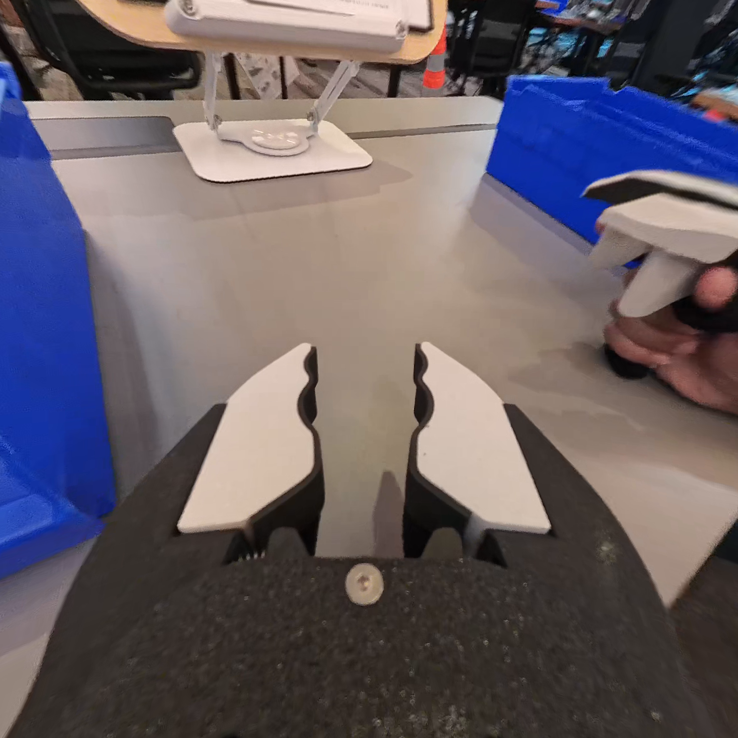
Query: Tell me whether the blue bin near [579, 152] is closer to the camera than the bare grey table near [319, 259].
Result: no
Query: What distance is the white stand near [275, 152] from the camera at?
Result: 39.0 cm
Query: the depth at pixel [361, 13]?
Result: 28.9 cm
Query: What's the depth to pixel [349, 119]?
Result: 51.9 cm
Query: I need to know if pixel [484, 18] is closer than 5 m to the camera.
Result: yes
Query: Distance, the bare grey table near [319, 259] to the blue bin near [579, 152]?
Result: 31.5 cm
